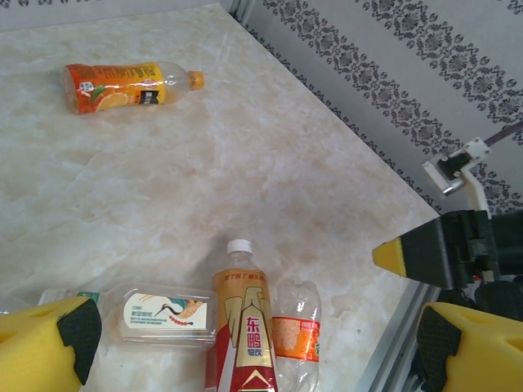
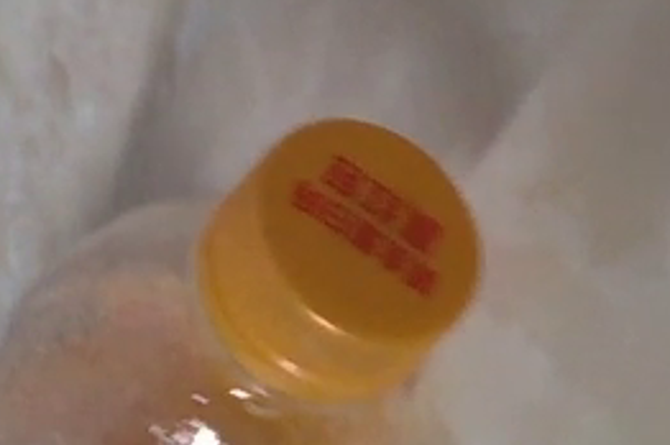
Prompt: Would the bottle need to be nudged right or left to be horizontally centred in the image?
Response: Right.

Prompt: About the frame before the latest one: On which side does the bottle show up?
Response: Left.

